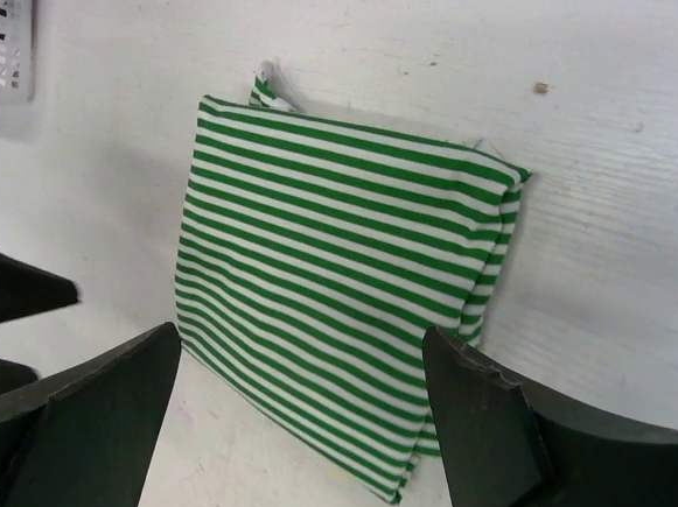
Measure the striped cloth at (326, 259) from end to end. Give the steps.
True size ≈ 18.1 cm
Edges: (274, 420), (370, 127)
Size in pixels = √((370 - 274)² + (420 - 127)²) = 308 px
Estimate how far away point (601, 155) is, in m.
0.19
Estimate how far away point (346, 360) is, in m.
0.25
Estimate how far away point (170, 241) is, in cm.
37.2
